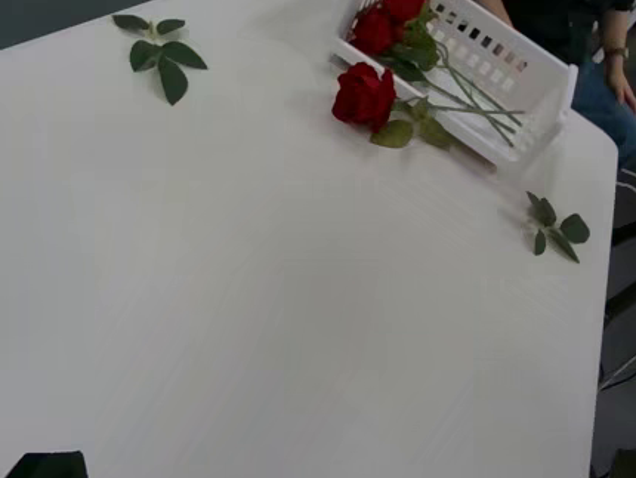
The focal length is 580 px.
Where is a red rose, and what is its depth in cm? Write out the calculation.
Position in the image: (361, 93)
Edge pixels: (355, 123), (373, 68)
Size in pixels = √((373 − 355)² + (123 − 68)²) = 58 px
Actual size ≈ 7.5 cm
Distance from the camera = focal length × actual size / size in pixels = 580 × 7.5 / 58 = 75.0 cm
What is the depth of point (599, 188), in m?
0.98
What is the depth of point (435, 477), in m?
0.48
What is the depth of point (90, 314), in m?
0.45
